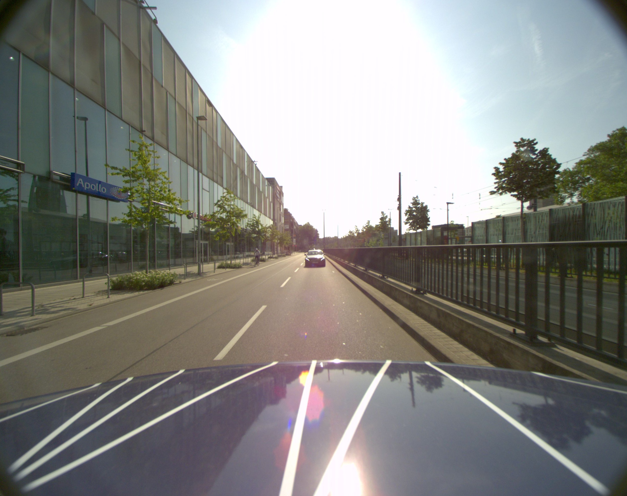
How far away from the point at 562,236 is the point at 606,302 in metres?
4.88

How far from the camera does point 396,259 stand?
19.3 ft

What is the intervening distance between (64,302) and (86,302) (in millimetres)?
810

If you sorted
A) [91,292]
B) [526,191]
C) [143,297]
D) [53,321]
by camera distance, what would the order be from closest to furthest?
[53,321] < [143,297] < [91,292] < [526,191]

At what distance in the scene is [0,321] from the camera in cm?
563

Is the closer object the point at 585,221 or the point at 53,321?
the point at 53,321

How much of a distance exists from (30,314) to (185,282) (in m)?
6.44

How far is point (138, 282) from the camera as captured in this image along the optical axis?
8905mm

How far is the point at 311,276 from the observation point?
13279 mm

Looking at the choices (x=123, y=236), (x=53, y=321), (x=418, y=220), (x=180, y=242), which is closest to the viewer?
(x=53, y=321)

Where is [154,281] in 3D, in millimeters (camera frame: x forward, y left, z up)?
(9515, 6939, -1337)

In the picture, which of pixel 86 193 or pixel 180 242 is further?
pixel 180 242

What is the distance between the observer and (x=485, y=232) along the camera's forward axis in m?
13.5

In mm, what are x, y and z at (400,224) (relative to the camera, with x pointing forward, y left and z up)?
(24709, -9687, 2924)

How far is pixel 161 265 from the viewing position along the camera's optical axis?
1994 centimetres

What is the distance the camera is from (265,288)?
9.75 metres

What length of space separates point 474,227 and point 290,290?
42.7ft

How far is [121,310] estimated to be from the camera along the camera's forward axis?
263 inches

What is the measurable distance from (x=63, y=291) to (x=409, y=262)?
13.3 metres

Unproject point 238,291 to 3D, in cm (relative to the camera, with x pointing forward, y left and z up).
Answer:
(896, 312, -169)

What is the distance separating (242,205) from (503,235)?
1209 inches

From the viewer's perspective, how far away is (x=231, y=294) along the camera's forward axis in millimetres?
8588

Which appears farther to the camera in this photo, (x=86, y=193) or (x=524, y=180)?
(x=86, y=193)
